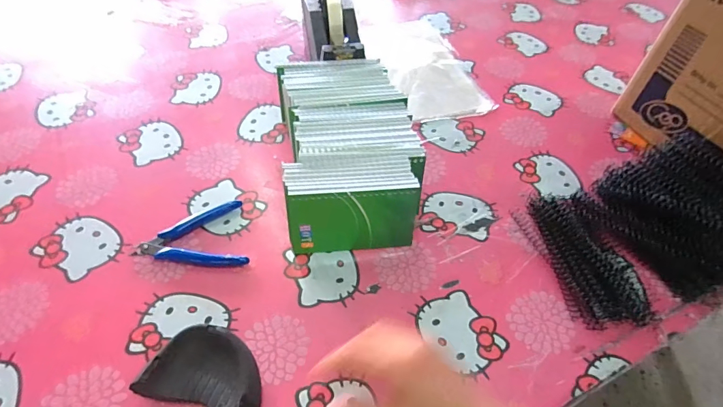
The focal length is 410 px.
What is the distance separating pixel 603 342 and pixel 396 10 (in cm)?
67.6

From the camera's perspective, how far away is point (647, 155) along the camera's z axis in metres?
0.483

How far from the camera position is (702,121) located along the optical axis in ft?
1.662

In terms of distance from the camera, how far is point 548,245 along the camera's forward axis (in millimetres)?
454

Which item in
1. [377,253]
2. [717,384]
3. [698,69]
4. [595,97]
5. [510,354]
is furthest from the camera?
[717,384]

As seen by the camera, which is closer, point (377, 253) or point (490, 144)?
point (377, 253)

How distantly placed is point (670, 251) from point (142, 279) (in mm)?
553

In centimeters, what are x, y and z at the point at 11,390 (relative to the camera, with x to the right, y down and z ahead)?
(-30.3, 16.2, 34.3)

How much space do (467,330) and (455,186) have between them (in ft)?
0.624

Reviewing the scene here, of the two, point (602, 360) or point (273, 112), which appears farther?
point (273, 112)

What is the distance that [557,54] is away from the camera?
0.726m

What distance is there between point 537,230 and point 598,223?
0.072 metres

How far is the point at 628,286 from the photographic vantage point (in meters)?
0.421

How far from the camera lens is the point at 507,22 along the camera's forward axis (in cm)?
79.6

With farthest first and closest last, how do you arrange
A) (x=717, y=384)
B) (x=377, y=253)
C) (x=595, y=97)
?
(x=717, y=384) > (x=595, y=97) > (x=377, y=253)

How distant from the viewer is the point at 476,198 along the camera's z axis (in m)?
0.507

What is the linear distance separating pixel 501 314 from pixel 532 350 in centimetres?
4.3

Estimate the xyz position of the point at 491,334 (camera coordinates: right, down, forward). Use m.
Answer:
(0.127, 0.129, 0.396)

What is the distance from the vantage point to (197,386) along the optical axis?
340 millimetres

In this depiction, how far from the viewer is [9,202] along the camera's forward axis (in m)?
0.467

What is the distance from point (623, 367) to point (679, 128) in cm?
33.5

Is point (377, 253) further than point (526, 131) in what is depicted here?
No

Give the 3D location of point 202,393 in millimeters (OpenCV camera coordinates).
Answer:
(-135, 161, 338)
